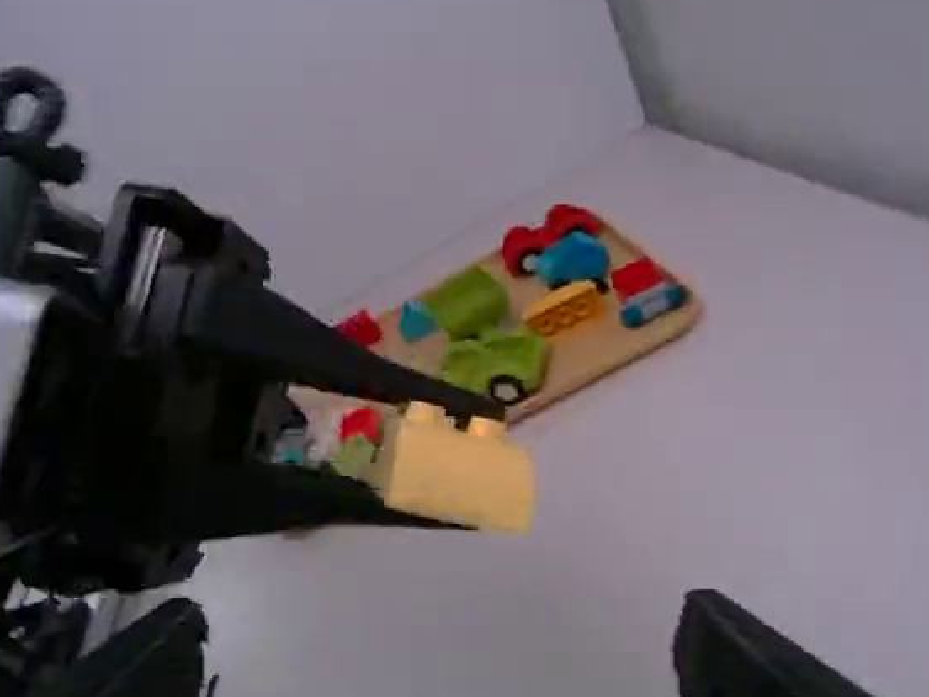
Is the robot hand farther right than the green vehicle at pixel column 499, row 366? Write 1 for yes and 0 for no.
0
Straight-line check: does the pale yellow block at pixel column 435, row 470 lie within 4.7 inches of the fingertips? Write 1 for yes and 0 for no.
1
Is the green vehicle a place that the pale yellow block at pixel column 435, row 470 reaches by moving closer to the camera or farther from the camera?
farther
